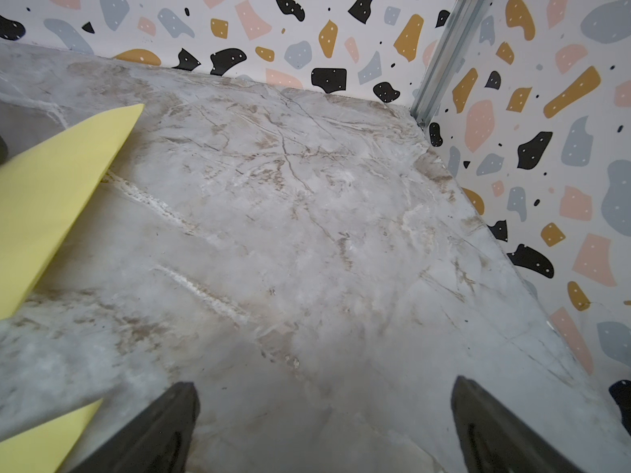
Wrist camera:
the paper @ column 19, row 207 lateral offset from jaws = 0.19 metres left
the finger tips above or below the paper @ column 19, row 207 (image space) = below
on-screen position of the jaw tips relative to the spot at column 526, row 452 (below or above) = above
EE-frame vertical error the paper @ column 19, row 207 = 0.03 metres up
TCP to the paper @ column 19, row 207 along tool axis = 0.09 metres
